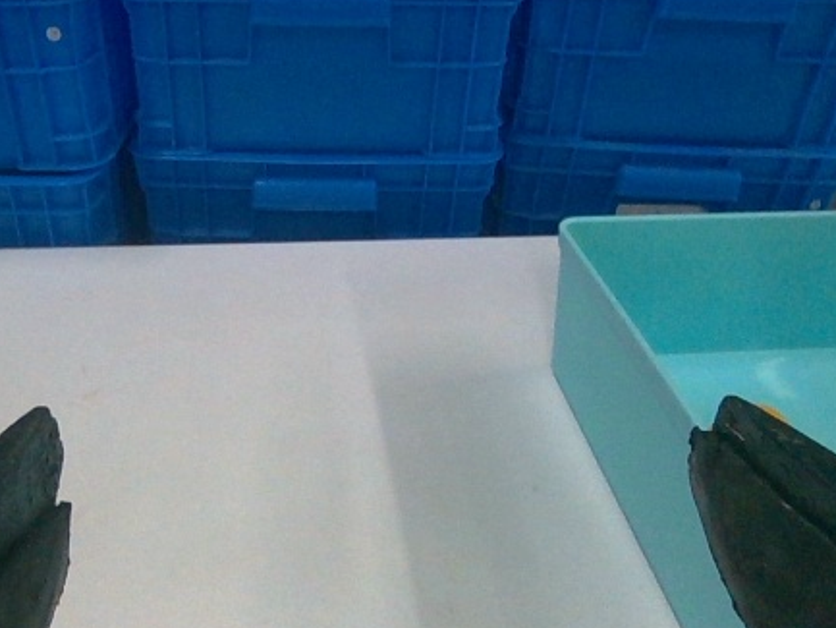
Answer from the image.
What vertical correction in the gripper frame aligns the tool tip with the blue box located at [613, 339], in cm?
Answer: 17.0 centimeters down
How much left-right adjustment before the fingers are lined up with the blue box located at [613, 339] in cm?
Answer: 13.9 centimeters right
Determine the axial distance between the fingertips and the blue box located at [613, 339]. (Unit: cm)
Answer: ~23.5 centimeters
